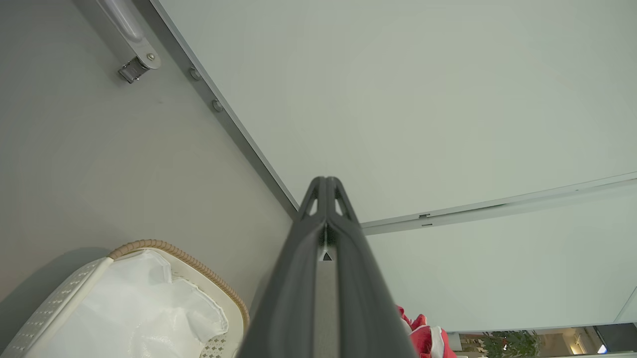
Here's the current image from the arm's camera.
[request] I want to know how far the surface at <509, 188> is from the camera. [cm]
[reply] 71.6 centimetres from the camera.
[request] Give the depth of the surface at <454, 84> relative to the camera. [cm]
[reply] I'd estimate 56.2 centimetres.
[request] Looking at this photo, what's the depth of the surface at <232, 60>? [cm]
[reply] 59.7 centimetres or so.
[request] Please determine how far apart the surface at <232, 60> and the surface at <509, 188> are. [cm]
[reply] Estimated: 87.1 centimetres.
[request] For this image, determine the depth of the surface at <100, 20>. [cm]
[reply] Its depth is about 48.2 centimetres.
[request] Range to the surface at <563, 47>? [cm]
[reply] Close to 46.4 centimetres.
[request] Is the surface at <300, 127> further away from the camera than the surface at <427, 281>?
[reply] no
